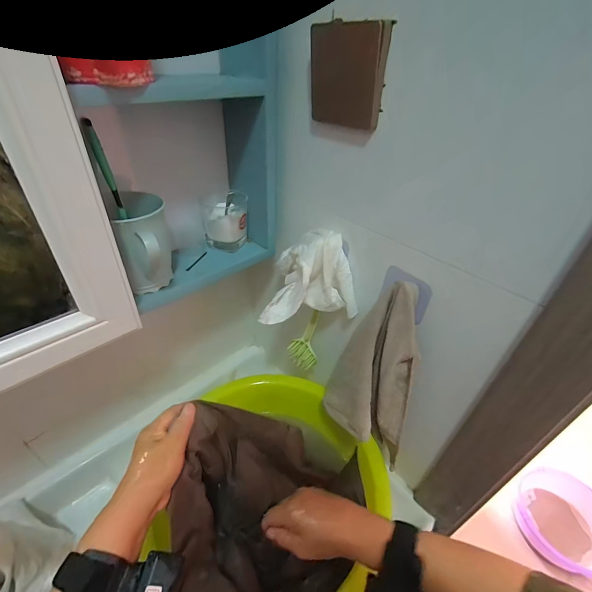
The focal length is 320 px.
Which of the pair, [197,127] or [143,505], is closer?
[143,505]

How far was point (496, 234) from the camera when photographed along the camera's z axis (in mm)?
542

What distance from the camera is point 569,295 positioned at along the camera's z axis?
0.874 feet

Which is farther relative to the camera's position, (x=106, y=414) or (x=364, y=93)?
(x=106, y=414)

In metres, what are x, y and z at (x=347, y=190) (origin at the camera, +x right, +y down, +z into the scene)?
(0.131, -0.269, 0.812)

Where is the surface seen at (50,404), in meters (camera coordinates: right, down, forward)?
(-0.407, 0.180, 0.529)

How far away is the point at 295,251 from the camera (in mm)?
433

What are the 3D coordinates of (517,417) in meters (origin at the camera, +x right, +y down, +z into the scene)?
(0.234, 0.128, 0.337)

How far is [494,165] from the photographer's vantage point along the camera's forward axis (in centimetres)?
53.1

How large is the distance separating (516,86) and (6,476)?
94.2 centimetres

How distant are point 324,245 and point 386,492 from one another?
363 millimetres

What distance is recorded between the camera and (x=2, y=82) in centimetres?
20.4

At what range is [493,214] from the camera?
0.545 meters

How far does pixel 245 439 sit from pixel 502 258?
50.1 cm

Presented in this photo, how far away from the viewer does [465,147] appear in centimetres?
58.2

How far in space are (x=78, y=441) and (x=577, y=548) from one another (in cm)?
175.8

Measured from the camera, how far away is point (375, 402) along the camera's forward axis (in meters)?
0.444

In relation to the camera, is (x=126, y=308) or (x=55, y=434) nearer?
(x=126, y=308)

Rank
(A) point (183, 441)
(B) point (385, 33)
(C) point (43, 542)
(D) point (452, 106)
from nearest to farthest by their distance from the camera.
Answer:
(B) point (385, 33) → (A) point (183, 441) → (C) point (43, 542) → (D) point (452, 106)

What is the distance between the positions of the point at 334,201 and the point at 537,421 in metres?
0.653

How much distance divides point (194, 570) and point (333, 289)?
0.372m

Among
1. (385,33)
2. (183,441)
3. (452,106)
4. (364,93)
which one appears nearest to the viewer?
(385,33)

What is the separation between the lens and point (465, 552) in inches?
11.63
